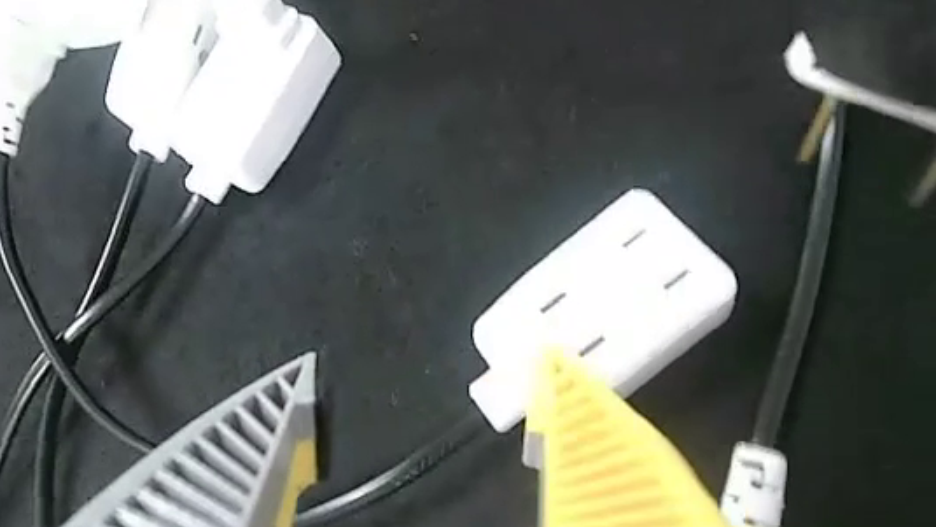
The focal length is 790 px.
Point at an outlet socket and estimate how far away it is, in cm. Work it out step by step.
Pixel: (609, 296)
Edges: (481, 411), (699, 237)
Size in pixels = sqrt((699 - 481)^2 + (411 - 237)^2) = 279 px
Actual size: about 5.8 cm
Distance = focal length * actual size / size in pixels = 790 * 5.8 / 279 = 16.4 cm
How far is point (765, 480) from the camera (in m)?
0.16
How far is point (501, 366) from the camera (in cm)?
17.2
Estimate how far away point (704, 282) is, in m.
0.16
